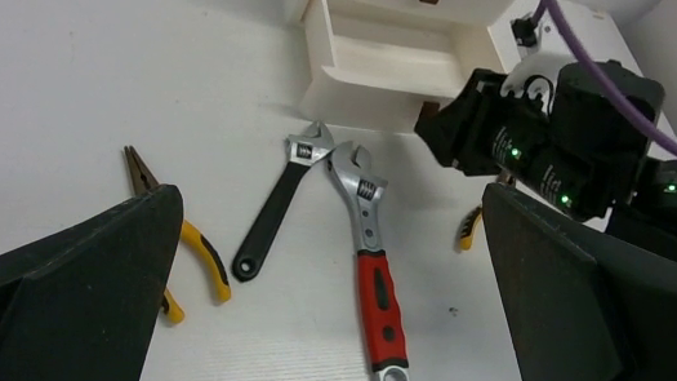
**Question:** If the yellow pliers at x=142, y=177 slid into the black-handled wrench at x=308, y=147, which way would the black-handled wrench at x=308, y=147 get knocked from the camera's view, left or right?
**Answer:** right

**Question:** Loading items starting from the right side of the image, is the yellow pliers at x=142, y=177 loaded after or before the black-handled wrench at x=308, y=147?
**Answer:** after

